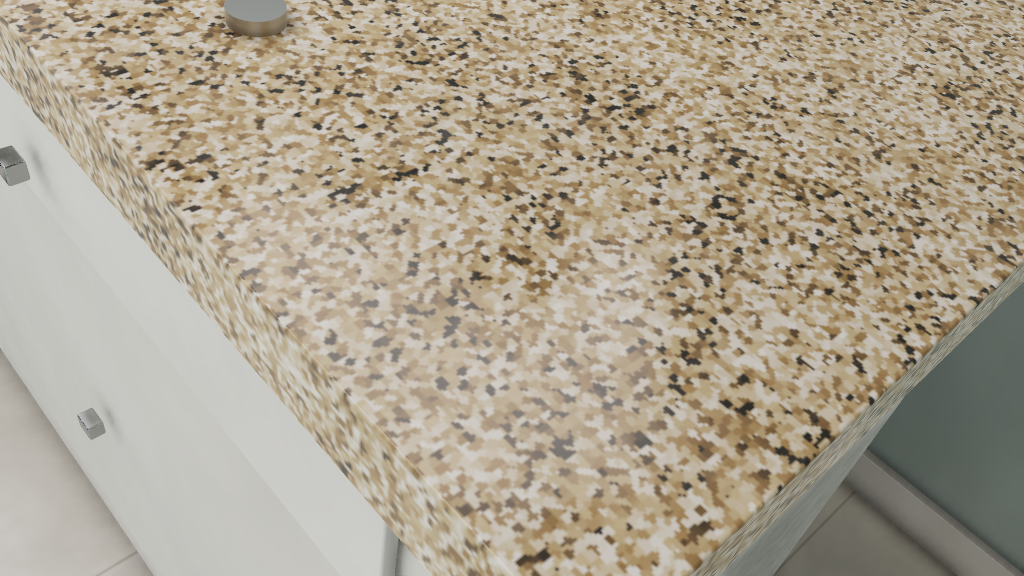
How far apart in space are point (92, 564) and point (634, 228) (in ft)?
3.543

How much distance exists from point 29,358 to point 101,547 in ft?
0.947

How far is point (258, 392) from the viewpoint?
51.3 centimetres

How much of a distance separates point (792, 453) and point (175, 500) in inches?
24.87

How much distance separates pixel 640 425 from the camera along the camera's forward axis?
379 millimetres

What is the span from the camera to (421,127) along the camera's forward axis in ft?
1.639

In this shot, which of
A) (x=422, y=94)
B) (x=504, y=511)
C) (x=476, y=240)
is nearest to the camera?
(x=504, y=511)

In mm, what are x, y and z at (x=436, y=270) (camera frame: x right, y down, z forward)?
(-35, -8, 425)

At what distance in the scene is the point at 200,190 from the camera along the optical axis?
44.0cm

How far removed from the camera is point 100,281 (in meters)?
0.688

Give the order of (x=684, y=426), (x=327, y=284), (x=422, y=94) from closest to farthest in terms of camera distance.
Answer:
(x=684, y=426)
(x=327, y=284)
(x=422, y=94)

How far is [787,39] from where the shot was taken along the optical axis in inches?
24.75

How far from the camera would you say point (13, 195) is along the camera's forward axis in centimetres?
79.7

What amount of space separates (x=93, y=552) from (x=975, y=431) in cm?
124.8

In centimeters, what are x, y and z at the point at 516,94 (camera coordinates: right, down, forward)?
(0.3, -11.3, 53.5)

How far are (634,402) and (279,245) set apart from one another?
176 mm

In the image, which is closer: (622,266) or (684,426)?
(684,426)

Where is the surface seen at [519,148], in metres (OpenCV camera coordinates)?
(0.004, -0.076, 0.499)

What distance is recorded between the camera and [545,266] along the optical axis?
0.437 m

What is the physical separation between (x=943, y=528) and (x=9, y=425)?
4.676 ft

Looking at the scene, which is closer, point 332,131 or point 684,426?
point 684,426

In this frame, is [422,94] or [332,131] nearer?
[332,131]

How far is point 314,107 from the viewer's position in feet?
1.635
